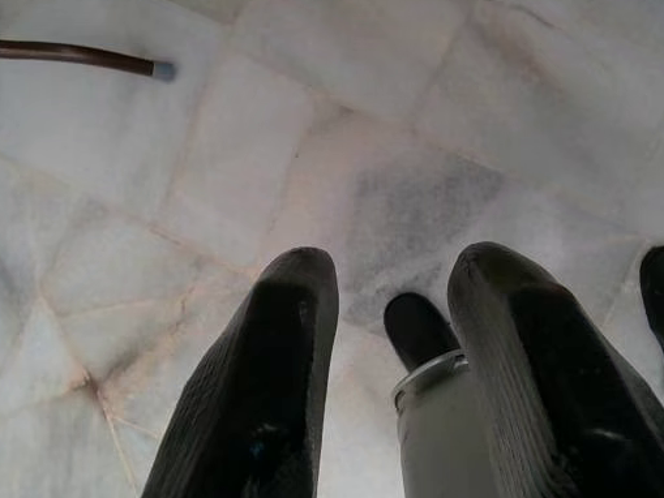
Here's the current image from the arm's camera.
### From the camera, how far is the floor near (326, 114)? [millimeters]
Depth: 693 millimeters.

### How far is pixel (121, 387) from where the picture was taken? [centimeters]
It's about 71.6 centimeters away.

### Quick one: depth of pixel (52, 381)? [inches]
The depth is 28.8 inches.

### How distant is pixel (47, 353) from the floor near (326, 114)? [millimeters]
Looks like 493 millimeters.

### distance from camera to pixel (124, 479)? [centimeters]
I'd say 71.0 centimeters.

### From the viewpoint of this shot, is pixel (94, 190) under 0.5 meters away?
No

